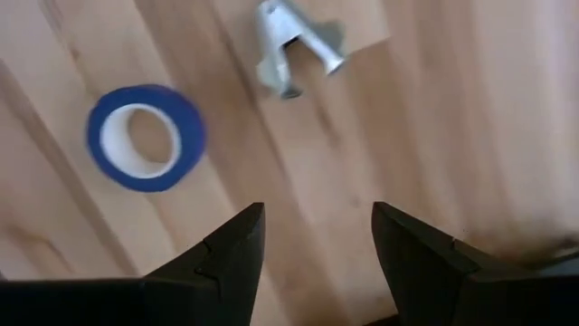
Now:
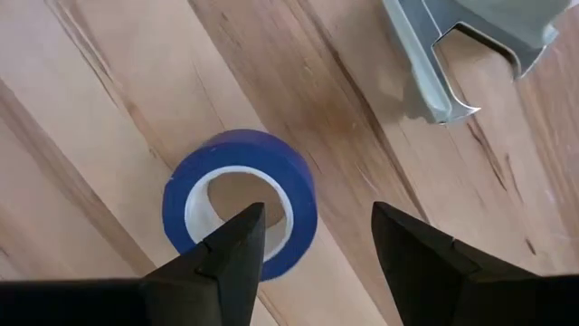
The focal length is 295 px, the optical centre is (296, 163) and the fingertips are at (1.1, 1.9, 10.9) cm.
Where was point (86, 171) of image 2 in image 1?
[30, 93]
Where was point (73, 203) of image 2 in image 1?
[15, 116]
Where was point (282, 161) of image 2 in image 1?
[181, 111]
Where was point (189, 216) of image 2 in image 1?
[106, 136]
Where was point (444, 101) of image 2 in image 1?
[278, 82]
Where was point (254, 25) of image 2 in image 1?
[173, 14]
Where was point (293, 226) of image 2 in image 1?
[181, 156]
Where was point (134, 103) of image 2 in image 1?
[78, 51]
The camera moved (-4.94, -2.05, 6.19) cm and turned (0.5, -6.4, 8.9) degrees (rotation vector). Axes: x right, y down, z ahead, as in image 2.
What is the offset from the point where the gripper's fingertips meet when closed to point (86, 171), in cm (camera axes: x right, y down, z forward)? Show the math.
In image 1: (30, 93)
Lens distortion: small
Without the rotation = (30, 93) rotated by (-0.5, 6.4, -8.9) degrees = (78, 138)
Shift in y = 138 - 171 = -33 px
Pixels from centre = 138 - 163 = -25 px
Depth = (focal length * move down - pixels from centre * move ahead) / shift = (295 * (-2.05) - (-25) * 6.19) / (-33) = (-604.75 - (-154.75)) / (-33) = -450 / (-33) = 13.6 cm
Right of the camera = (x - centre x) * depth / focal length = (86 - 296) * 13.6 / 295 = -9.7 cm
Down from the camera = (y - centre y) * depth / focal length = (171 - 163) * 13.6 / 295 = 0.4 cm
Offset = (right, down, depth) - fingertips = (-9.7, 0.4, 13.6) - (1.1, 1.9, 10.9) = (-10.8, -1.5, 2.7) cm
Between the fingers? no
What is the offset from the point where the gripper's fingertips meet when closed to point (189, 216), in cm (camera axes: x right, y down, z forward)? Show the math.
In image 1: (106, 136)
Lens distortion: small
Without the rotation = (106, 136) rotated by (-0.5, 6.4, -8.9) degrees = (148, 166)
Shift in y = 166 - 216 = -50 px
Pixels from centre = 166 - 163 = 3 px
Depth = (focal length * move down - pixels from centre * move ahead) / shift = (295 * (-2.05) - 3 * 6.19) / (-50) = (-604.75 - 18.57) / (-50) = -623.32 / (-50) = 12.5 cm
Right of the camera = (x - centre x) * depth / focal length = (189 - 296) * 12.5 / 295 = -4.5 cm
Down from the camera = (y - centre y) * depth / focal length = (216 - 163) * 12.5 / 295 = 2.2 cm
Offset = (right, down, depth) - fingertips = (-4.5, 2.2, 12.5) - (1.1, 1.9, 10.9) = (-5.6, 0.3, 1.6) cm
Between the fingers? no
